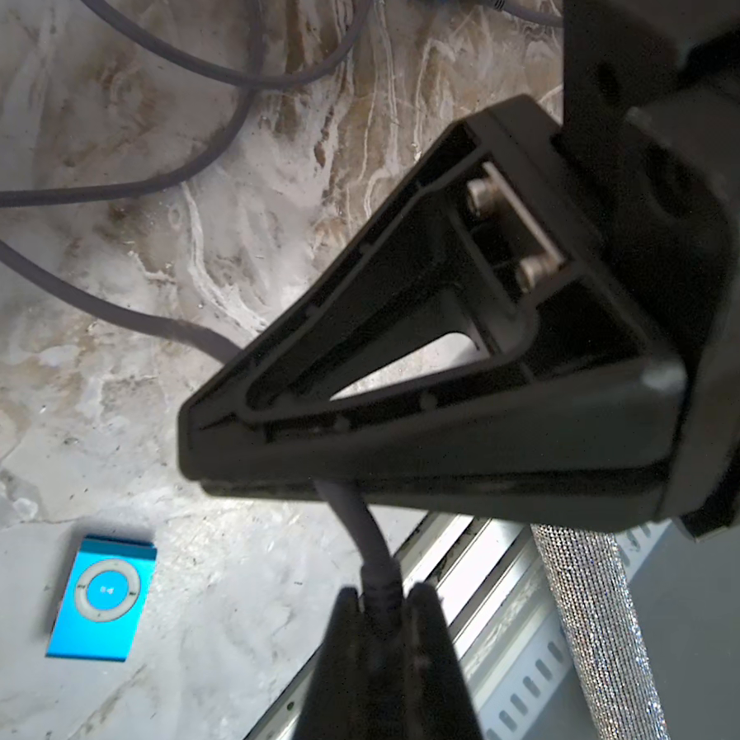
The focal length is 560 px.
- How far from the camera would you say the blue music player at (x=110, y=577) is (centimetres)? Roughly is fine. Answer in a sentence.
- The z-distance from the camera to the blue music player at (x=110, y=577) is 21 cm.
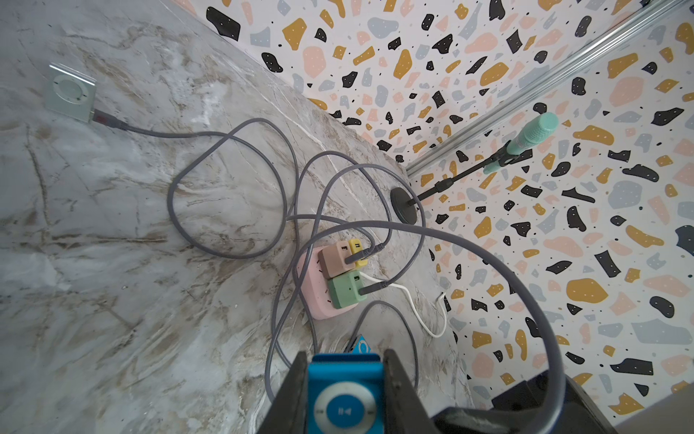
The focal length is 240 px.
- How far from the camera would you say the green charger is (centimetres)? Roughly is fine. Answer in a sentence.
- The z-distance from the camera to the green charger is 33 cm.
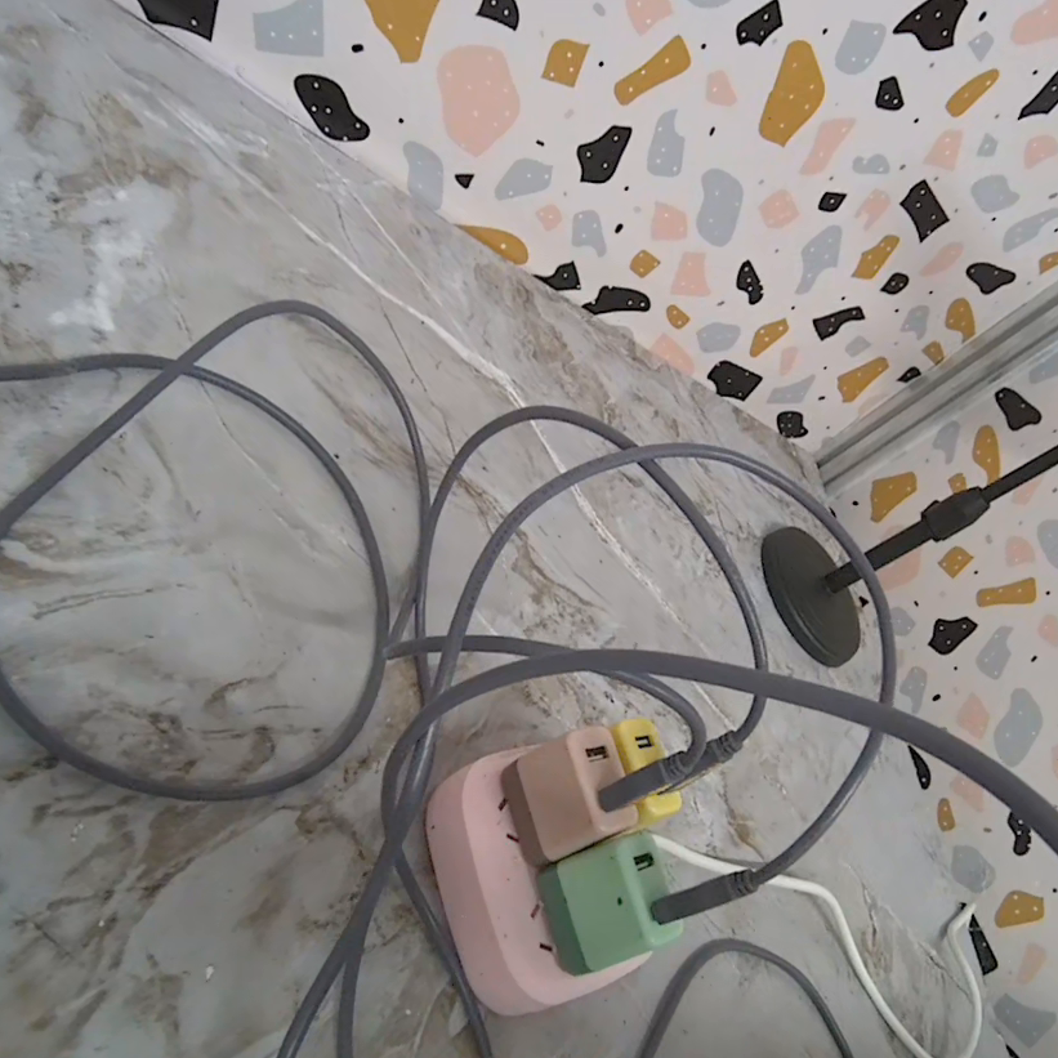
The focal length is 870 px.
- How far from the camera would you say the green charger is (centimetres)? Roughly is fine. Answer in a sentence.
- The z-distance from the camera to the green charger is 32 cm.
